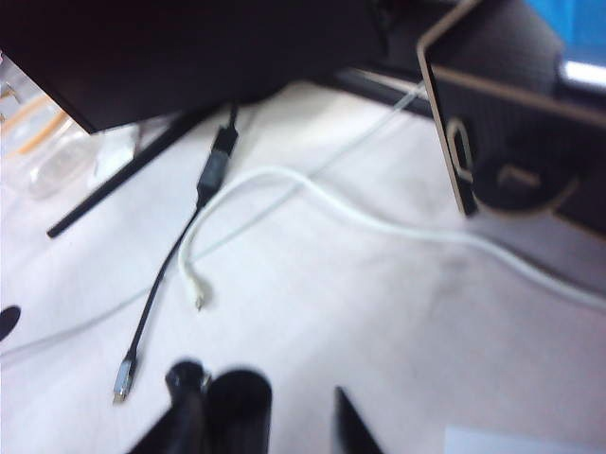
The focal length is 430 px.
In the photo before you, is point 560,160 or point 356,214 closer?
point 560,160

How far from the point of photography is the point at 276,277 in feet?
1.002

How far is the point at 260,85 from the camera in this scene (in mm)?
385

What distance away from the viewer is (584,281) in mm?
217

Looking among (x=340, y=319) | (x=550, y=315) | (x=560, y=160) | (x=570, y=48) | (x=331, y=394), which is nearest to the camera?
(x=570, y=48)

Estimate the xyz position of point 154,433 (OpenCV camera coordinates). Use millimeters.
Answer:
(-28, 38, 80)

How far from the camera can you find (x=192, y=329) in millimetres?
309

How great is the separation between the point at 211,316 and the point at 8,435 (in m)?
0.182

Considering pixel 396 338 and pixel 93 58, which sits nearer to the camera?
pixel 396 338

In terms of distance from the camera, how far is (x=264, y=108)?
0.466 metres

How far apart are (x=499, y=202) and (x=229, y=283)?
0.206 metres

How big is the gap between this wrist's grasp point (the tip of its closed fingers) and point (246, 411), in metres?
0.006

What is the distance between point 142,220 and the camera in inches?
16.85

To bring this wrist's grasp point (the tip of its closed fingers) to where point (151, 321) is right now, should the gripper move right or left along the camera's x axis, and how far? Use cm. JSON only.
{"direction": "left", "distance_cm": 11.1}

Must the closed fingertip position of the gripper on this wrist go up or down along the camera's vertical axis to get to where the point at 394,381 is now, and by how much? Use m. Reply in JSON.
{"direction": "down", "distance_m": 0.044}

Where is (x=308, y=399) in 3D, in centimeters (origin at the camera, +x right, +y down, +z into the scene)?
(0.0, 9.6, 23.9)

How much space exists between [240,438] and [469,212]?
0.213 metres

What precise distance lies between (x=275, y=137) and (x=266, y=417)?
1.144 ft

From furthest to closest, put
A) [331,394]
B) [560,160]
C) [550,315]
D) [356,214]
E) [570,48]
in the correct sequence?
[356,214] > [331,394] > [550,315] > [560,160] > [570,48]

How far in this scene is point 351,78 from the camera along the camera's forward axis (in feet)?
1.342

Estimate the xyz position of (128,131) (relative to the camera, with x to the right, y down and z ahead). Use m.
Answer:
(-0.229, -0.119, 0.550)

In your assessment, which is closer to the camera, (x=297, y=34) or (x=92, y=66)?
(x=297, y=34)

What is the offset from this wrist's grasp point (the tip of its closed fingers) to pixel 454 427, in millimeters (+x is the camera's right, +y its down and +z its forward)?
(77, 56, 105)

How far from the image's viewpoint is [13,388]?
1.156 feet

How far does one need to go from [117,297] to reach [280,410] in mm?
197

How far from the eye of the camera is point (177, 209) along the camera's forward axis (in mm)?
414

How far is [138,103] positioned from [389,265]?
1.047 ft
